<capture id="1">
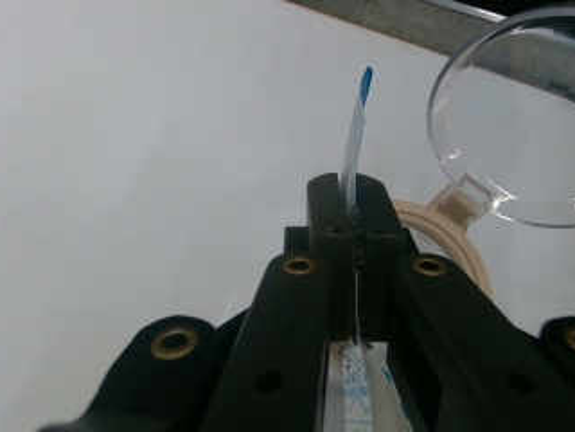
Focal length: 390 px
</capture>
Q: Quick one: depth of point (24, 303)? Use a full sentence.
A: From the viewpoint of this photo, point (24, 303) is 23.3 cm away.
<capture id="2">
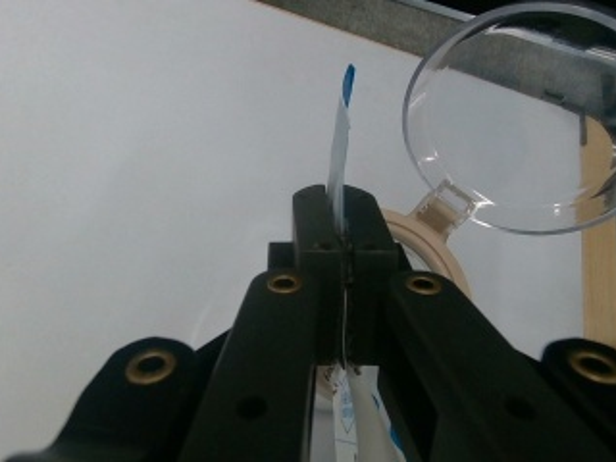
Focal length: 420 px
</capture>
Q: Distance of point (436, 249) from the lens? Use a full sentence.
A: The camera is separated from point (436, 249) by 17.5 cm.
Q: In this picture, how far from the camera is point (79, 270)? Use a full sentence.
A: The distance between the lens and point (79, 270) is 24.0 cm.
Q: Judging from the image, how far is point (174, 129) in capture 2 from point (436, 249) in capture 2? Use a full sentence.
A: Point (436, 249) in capture 2 lies at a distance from point (174, 129) in capture 2 of about 20.2 cm.
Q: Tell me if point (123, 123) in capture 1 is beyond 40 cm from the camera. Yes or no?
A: no
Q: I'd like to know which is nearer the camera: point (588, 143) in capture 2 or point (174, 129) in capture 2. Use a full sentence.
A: In the depth comparison of point (588, 143) in capture 2 and point (174, 129) in capture 2, the closer one is point (174, 129) in capture 2.
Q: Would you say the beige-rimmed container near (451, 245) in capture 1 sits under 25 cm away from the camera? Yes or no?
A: yes
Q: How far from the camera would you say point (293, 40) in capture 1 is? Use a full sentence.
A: The z-distance from the camera to point (293, 40) in capture 1 is 33.1 cm.
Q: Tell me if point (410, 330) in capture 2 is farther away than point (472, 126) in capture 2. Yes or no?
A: no
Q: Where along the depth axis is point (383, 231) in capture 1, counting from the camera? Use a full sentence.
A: The distance from the camera to point (383, 231) in capture 1 is 8.9 cm.
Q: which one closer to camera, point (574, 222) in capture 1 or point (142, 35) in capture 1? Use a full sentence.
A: Between point (574, 222) in capture 1 and point (142, 35) in capture 1, the one that comes first in depth is point (574, 222) in capture 1.
